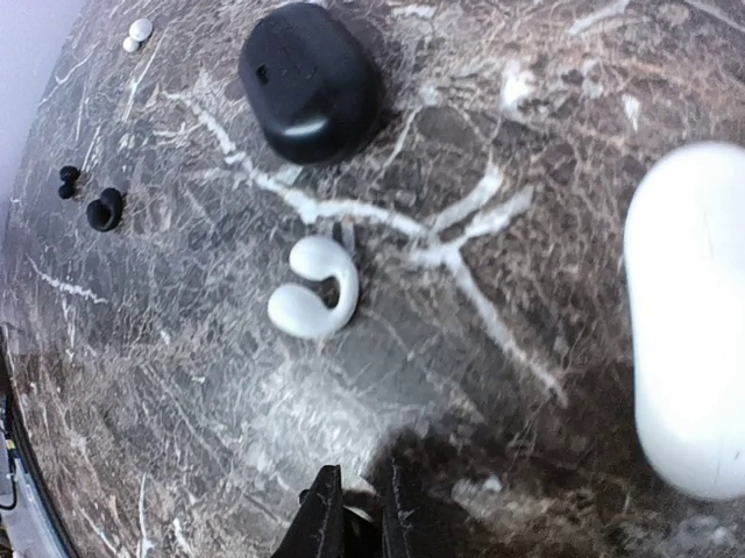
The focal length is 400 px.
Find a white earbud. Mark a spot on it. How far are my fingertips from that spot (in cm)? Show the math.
Where the fingertips would meet: pixel (362, 481), depth ≈ 9.4 cm
White earbud: pixel (298, 310), depth ≈ 10.4 cm
Forward = object depth - fingertip depth = 10.4 - 9.4 = 1.0 cm
Right of the fingertips ≈ -1.7 cm
Down from the fingertips ≈ -4.4 cm
Distance = √(forward² + right² + down²) = √(1.0² + (-1.7)² + (-4.4)²) = 4.8 cm
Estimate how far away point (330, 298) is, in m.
0.111
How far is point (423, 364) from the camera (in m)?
0.097
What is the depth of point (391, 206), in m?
0.106
